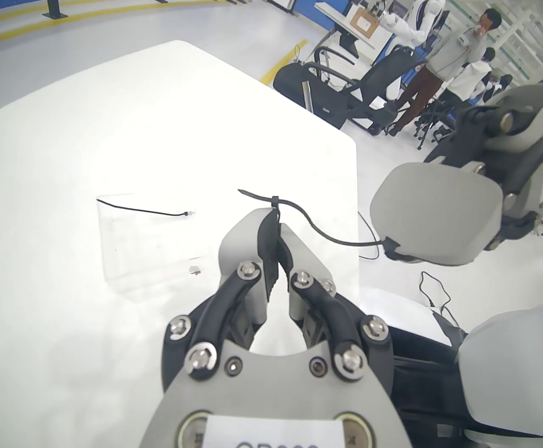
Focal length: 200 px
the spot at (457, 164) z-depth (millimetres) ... 89
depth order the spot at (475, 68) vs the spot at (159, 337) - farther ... spot at (475, 68)
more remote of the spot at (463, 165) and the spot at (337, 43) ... spot at (337, 43)
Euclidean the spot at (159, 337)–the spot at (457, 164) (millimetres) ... 265
